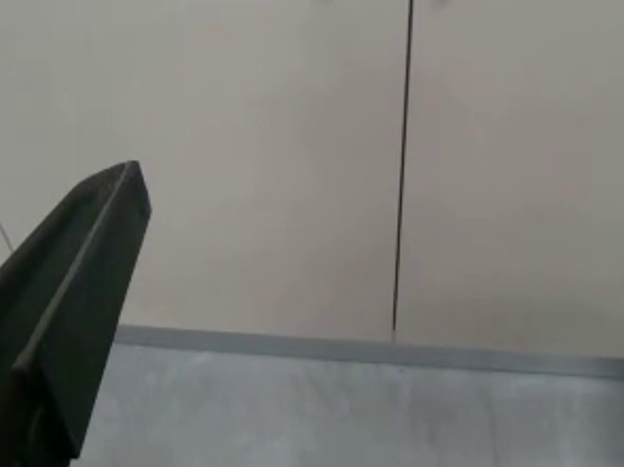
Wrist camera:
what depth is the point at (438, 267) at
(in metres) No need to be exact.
0.64
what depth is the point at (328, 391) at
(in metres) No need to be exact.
0.81
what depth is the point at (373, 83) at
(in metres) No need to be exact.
0.51
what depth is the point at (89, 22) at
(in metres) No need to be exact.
0.51
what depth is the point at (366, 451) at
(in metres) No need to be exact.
0.76
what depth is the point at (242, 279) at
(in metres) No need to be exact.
0.69
